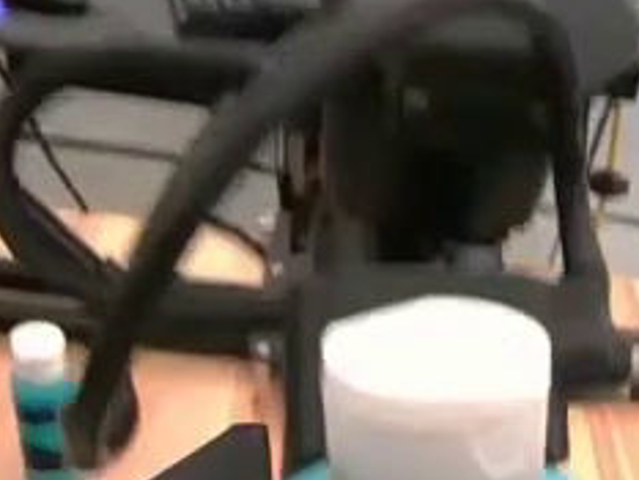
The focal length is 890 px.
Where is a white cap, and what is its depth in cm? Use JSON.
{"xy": [434, 415], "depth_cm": 10.5}
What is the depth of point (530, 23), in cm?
16.4
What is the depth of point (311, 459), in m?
0.197
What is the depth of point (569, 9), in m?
0.184
